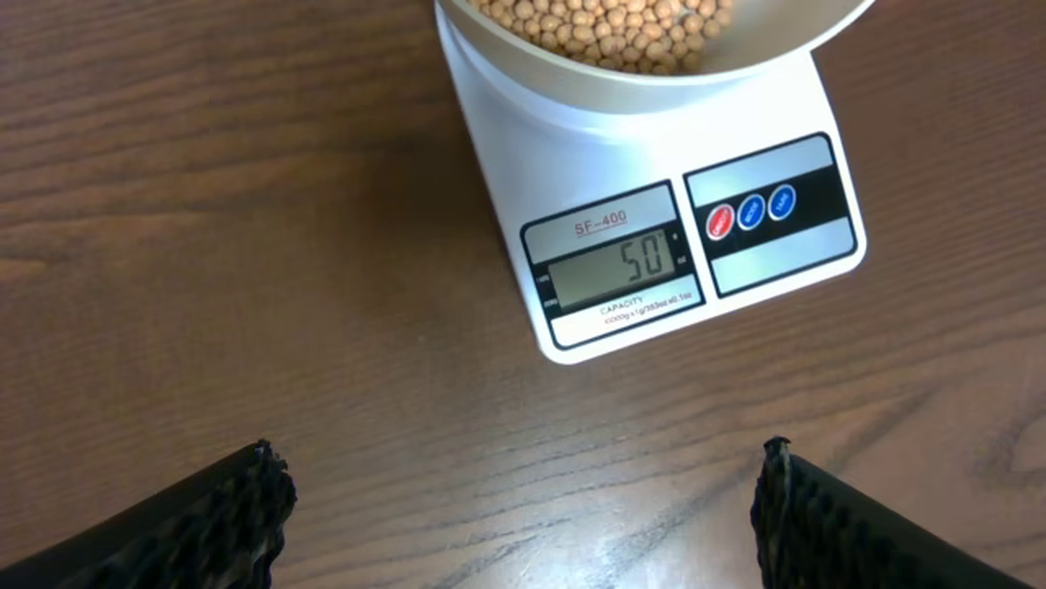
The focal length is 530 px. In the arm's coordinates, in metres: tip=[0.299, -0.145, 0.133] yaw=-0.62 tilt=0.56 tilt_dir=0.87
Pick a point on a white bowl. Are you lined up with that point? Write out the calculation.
White bowl: pixel (605, 95)
Going straight down, the gripper lands at: (508, 404)
Error right in the image ≈ 0.026 m
Error up in the image ≈ 0.100 m
Image right, in the arm's axes = (cos(yaw), sin(yaw)) = (cos(-0.62), sin(-0.62)) = (0.814, -0.581)
Image up, in the arm's axes = (-sin(yaw), cos(yaw)) = (0.581, 0.814)
Move = error right * image right + error up * image up = 0.026 * (0.814, -0.581) + 0.100 * (0.581, 0.814) = (0.079, 0.066) m
Target = tip + move = (0.299, -0.145) + (0.079, 0.066) = (0.378, -0.079) m
Distance to move = sqrt(0.079^2 + 0.066^2) = 0.103 m
Lined up (within 0.02 m)? 0.103 >= 0.02, so no
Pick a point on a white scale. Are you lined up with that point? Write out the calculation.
White scale: pixel (677, 211)
Going straight down, the gripper lands at: (508, 404)
Error right in the image ≈ 0.069 m
Error up in the image ≈ 0.082 m
Image right, in the arm's axes = (cos(yaw), sin(yaw)) = (cos(-0.62), sin(-0.62)) = (0.814, -0.581)
Image up, in the arm's axes = (-sin(yaw), cos(yaw)) = (0.581, 0.814)
Move = error right * image right + error up * image up = 0.069 * (0.814, -0.581) + 0.082 * (0.581, 0.814) = (0.104, 0.027) m
Target = tip + move = (0.299, -0.145) + (0.104, 0.027) = (0.403, -0.118) m
Distance to move = sqrt(0.104^2 + 0.027^2) = 0.107 m
Lined up (within 0.02 m)? 0.107 >= 0.02, so no
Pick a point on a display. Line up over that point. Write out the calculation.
Display: pixel (630, 262)
Going straight down, the gripper lands at: (508, 404)
Error right in the image ≈ 0.050 m
Error up in the image ≈ 0.061 m
Image right, in the arm's axes = (cos(yaw), sin(yaw)) = (cos(-0.62), sin(-0.62)) = (0.814, -0.581)
Image up, in the arm's axes = (-sin(yaw), cos(yaw)) = (0.581, 0.814)
Move = error right * image right + error up * image up = 0.050 * (0.814, -0.581) + 0.061 * (0.581, 0.814) = (0.076, 0.021) m
Target = tip + move = (0.299, -0.145) + (0.076, 0.021) = (0.375, -0.124) m
Distance to move = sqrt(0.076^2 + 0.021^2) = 0.079 m
Lined up to begin with (within 0.02 m)? 0.079 >= 0.02, so no
